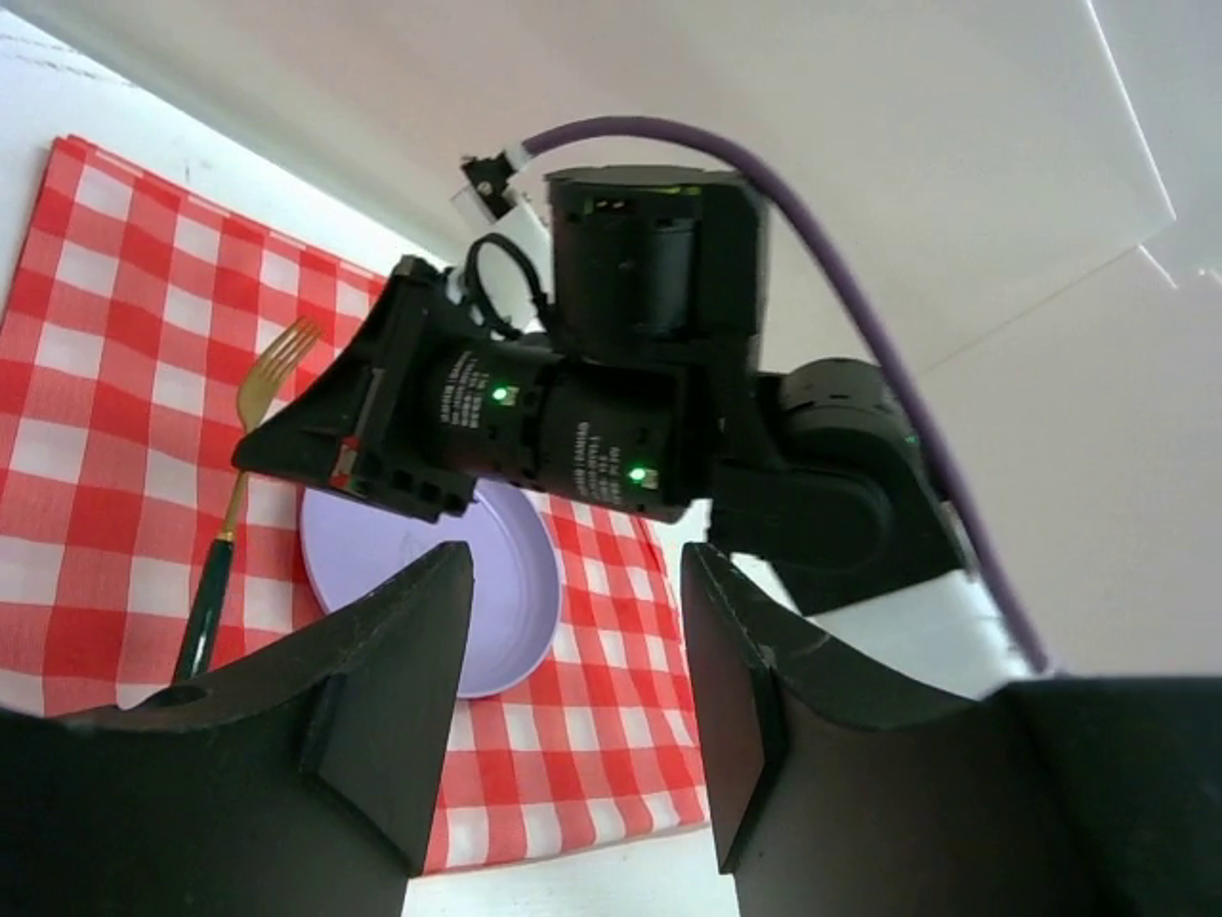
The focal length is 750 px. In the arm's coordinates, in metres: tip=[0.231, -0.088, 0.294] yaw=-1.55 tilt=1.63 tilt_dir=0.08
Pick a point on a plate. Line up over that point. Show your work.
Plate: at (354, 543)
Going straight down, the gripper lands at: (114, 863)
Offset right in the picture: about 0.058 m
Offset up in the picture: about 0.196 m
Picture right, in the arm's axes = (cos(yaw), sin(yaw)) = (cos(-1.55), sin(-1.55)) = (0.021, -1.000)
Picture up, in the arm's axes = (-sin(yaw), cos(yaw)) = (1.000, 0.021)
Move = offset right * picture right + offset up * picture up = 0.058 * (0.021, -1.000) + 0.196 * (1.000, 0.021) = (0.197, -0.054) m
New position = tip + move = (0.231, -0.088) + (0.197, -0.054) = (0.428, -0.142) m
Length of the move = sqrt(0.197^2 + (-0.054)^2) = 0.204 m
Lined up before moving (within 0.02 m)? 0.204 >= 0.02, so no
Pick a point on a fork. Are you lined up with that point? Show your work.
Fork: at (287, 352)
Going straight down, the gripper lands at: (114, 863)
Offset right in the picture: about -0.026 m, after correcting for the viewing angle (in raw pixels, the point is right of the landing spot)
Offset up in the picture: about 0.310 m
Picture right, in the arm's axes = (cos(yaw), sin(yaw)) = (cos(-1.55), sin(-1.55)) = (0.021, -1.000)
Picture up, in the arm's axes = (-sin(yaw), cos(yaw)) = (1.000, 0.021)
Move = offset right * picture right + offset up * picture up = -0.026 * (0.021, -1.000) + 0.310 * (1.000, 0.021) = (0.309, 0.033) m
New position = tip + move = (0.231, -0.088) + (0.309, 0.033) = (0.540, -0.055) m
Length of the move = sqrt(0.309^2 + 0.033^2) = 0.311 m
Lined up (within 0.02 m)? 0.311 >= 0.02, so no
